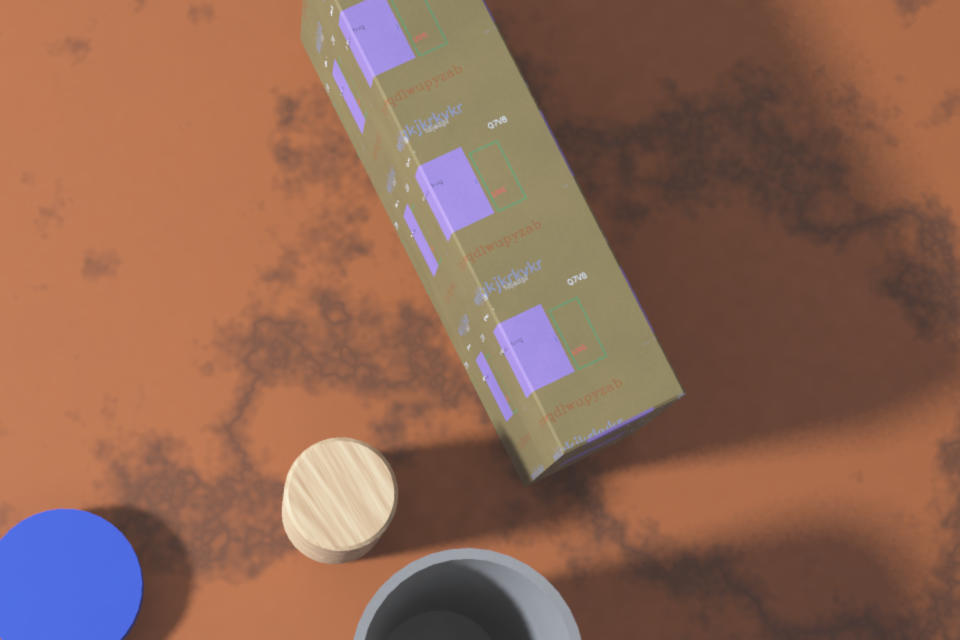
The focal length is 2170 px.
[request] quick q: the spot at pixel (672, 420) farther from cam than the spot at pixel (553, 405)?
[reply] yep
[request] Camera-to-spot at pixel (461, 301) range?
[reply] about 67.3 cm
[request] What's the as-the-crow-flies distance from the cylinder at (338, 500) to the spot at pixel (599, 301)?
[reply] about 9.9 cm
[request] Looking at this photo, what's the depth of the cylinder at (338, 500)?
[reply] about 65.3 cm
